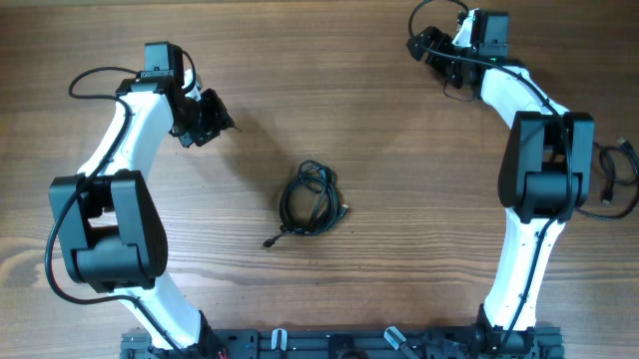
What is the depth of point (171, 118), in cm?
63.7
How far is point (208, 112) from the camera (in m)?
0.80
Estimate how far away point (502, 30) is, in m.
0.77
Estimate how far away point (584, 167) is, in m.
0.56
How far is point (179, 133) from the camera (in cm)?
82.4
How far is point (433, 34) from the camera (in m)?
0.88
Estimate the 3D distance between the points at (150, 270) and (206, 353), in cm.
27.9
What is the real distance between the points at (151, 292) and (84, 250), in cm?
9.3
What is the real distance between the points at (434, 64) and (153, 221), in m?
0.62
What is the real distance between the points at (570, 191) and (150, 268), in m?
0.50
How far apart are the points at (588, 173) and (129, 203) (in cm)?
53.5
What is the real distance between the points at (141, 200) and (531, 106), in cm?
49.0
